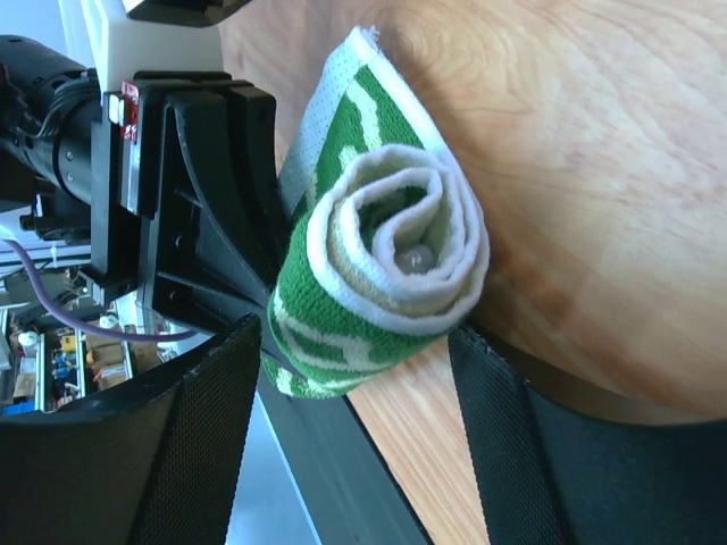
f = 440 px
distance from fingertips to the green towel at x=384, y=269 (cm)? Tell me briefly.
The green towel at x=384, y=269 lies roughly 4.6 centimeters from the fingertips.
